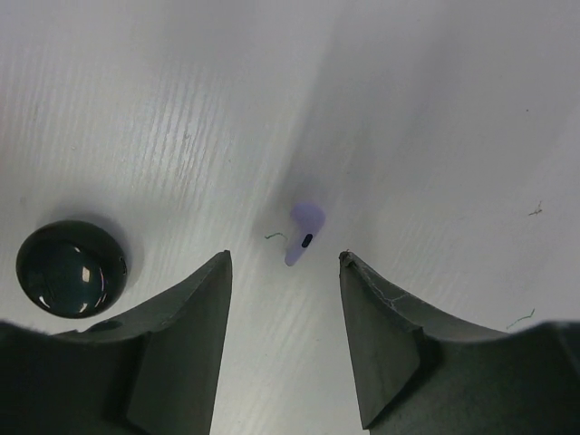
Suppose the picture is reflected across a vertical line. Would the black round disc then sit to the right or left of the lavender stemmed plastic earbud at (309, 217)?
right
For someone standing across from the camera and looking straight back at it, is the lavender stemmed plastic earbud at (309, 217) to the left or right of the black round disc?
left
